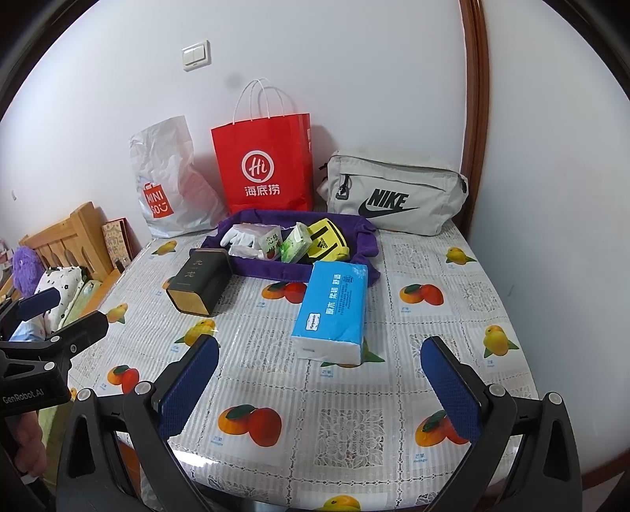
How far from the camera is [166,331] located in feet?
1.183

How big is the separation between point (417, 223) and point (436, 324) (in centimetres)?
27.5

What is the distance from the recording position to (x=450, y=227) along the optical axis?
1.922 ft

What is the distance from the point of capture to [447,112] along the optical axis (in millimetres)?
532

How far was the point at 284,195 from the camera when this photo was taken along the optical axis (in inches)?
22.93

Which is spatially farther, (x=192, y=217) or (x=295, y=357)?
(x=192, y=217)

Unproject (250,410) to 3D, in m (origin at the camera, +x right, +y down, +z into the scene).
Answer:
(-0.088, 0.182, 0.261)

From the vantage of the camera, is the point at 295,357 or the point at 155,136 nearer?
the point at 295,357

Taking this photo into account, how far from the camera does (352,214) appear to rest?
571 millimetres

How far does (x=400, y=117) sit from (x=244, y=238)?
532 mm

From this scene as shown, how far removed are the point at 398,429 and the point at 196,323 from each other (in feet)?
1.161

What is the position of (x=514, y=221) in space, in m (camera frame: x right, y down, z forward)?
(0.491, -0.118, 0.461)

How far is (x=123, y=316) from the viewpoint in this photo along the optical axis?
1.251 ft

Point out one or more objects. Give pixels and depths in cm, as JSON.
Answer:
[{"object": "blue tissue pack", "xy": [335, 307], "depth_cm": 31.8}]

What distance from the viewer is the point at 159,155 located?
0.443m

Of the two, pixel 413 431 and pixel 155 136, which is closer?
pixel 413 431

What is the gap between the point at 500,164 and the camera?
1.562 feet

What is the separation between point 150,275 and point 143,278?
0.020 metres
